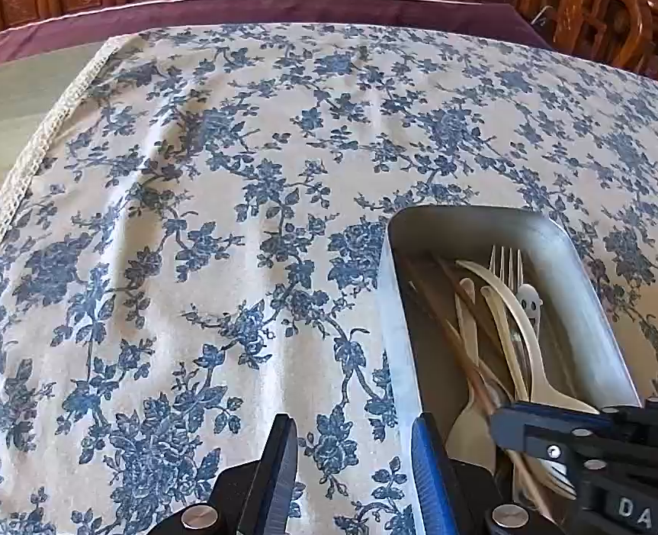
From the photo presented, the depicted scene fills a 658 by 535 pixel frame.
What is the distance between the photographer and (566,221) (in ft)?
1.209

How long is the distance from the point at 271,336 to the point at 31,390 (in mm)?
159

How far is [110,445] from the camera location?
22.6 centimetres

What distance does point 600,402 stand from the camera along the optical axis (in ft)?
0.763

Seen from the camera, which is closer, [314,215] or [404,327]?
[404,327]

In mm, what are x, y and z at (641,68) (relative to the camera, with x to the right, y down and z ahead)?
(657, -449, 779)

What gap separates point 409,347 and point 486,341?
0.084m

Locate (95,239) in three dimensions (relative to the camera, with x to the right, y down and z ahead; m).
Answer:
(-0.178, -0.025, 0.327)

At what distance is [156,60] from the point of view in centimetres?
52.9

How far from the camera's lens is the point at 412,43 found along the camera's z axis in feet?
1.951

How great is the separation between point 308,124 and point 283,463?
380 millimetres

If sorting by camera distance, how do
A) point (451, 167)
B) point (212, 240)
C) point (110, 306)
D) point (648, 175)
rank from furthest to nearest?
point (648, 175)
point (451, 167)
point (212, 240)
point (110, 306)

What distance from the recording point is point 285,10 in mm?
988

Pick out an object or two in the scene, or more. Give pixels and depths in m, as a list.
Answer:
- flowered tablecloth [203,249]: 0.324 m
- tray [568,293]: 0.273 m

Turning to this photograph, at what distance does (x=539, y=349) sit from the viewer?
0.279 m

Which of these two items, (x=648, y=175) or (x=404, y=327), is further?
(x=648, y=175)

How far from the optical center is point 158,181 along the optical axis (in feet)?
1.209

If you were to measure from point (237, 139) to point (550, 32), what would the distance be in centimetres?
102.1
